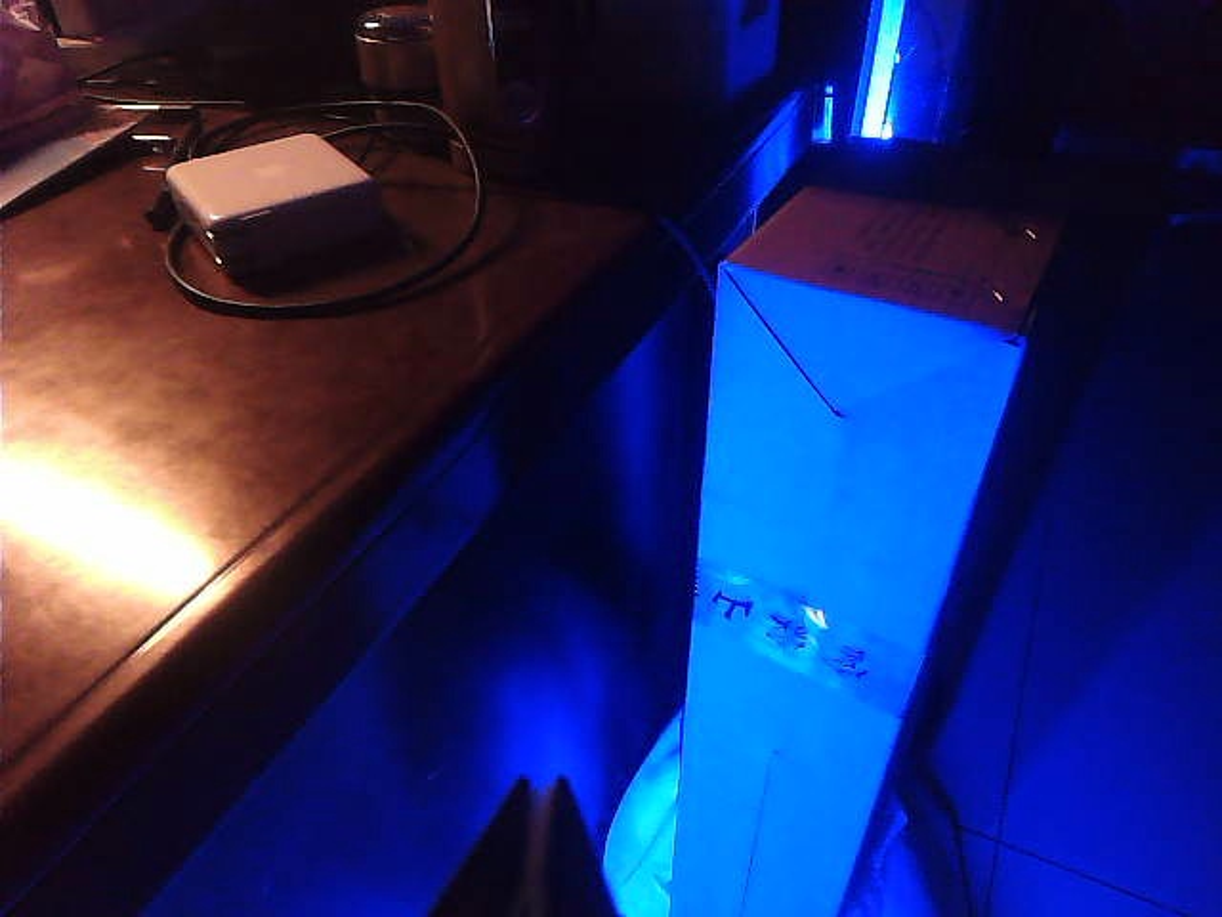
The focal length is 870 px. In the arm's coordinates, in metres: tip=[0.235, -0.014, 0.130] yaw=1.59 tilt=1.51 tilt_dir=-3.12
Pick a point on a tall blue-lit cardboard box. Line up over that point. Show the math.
Tall blue-lit cardboard box: pixel (860, 554)
Going straight down, the gripper lands: below the picture
Gap right in the picture: about 0.103 m
Gap up in the picture: about 0.231 m
Picture right, in the arm's axes = (cos(yaw), sin(yaw)) = (cos(1.59), sin(1.59)) = (-0.019, 1.000)
Picture up, in the arm's axes = (-sin(yaw), cos(yaw)) = (-1.000, -0.019)
Move = gap right * picture right + gap up * picture up = 0.103 * (-0.019, 1.000) + 0.231 * (-1.000, -0.019) = (-0.233, 0.099) m
Target = tip + move = (0.235, -0.014) + (-0.233, 0.099) = (0.002, 0.085) m
Length of the move = sqrt((-0.233)^2 + 0.099^2) = 0.253 m
Lined up already (within 0.02 m)? 0.253 >= 0.02, so no
